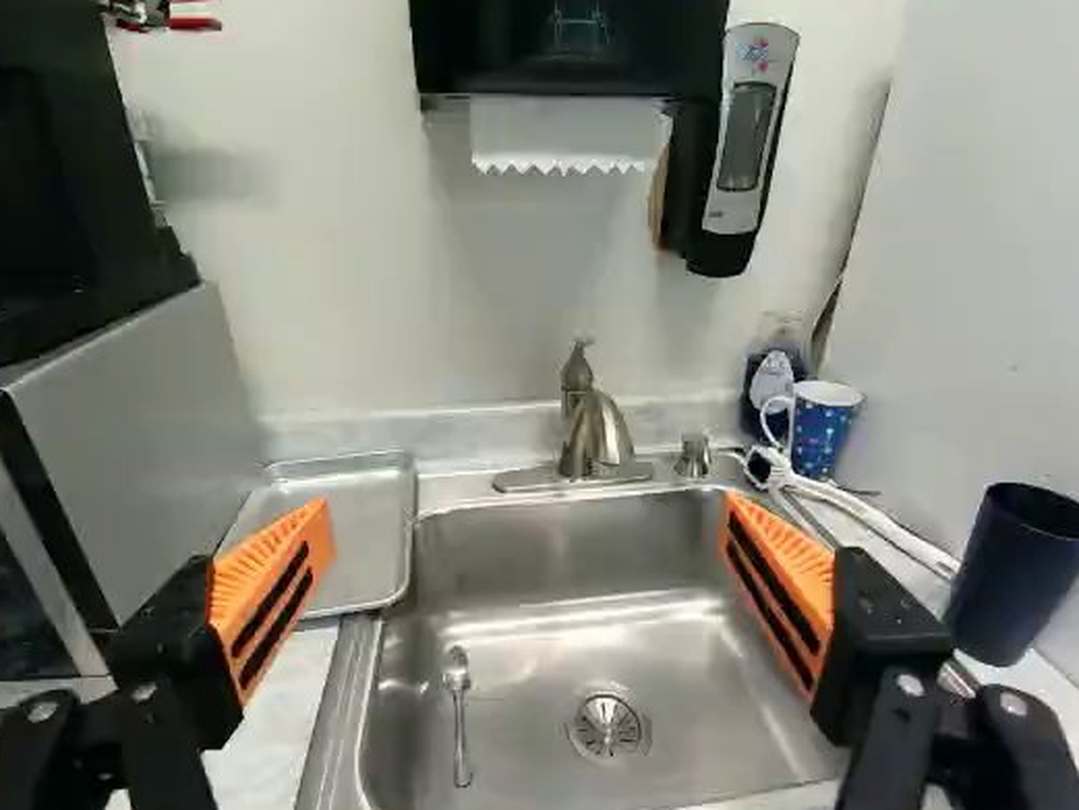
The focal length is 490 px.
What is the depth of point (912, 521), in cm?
64.6
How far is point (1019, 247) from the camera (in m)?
0.499
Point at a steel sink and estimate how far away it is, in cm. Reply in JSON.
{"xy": [553, 709], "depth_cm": 67.0}
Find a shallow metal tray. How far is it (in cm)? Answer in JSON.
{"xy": [346, 506], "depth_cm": 72.3}
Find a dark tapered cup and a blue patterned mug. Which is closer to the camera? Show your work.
Dark tapered cup: pixel (1024, 572), depth ≈ 43.6 cm
Blue patterned mug: pixel (821, 429), depth ≈ 72.4 cm
Depths: 43.6 < 72.4
Closer to the camera: dark tapered cup
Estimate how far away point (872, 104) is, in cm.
69.9
